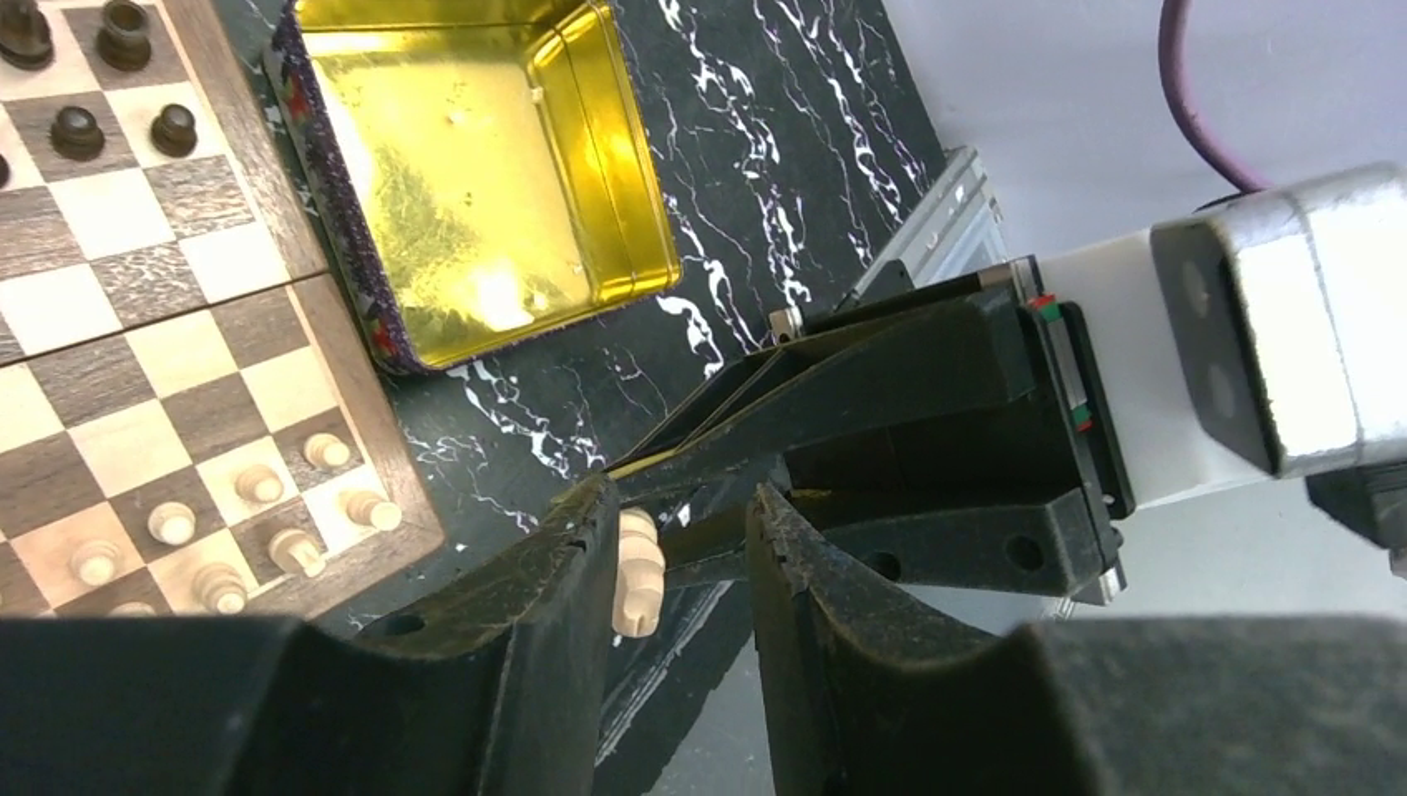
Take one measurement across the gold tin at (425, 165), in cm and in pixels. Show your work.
Real size ≈ 18.1 cm
Edges: (312, 204), (633, 95)
Size in pixels = √((633 − 312)² + (204 − 95)²) = 339 px
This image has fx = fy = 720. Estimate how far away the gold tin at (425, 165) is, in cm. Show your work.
Distance = focal length × real size / size in pixels = 720 × 18.1 / 339 = 38.4 cm
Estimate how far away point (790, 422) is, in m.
0.169
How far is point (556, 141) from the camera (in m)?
0.427
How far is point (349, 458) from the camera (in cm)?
33.2
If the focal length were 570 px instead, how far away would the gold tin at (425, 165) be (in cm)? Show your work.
Distance = focal length × real size / size in pixels = 570 × 18.1 / 339 = 30.4 cm
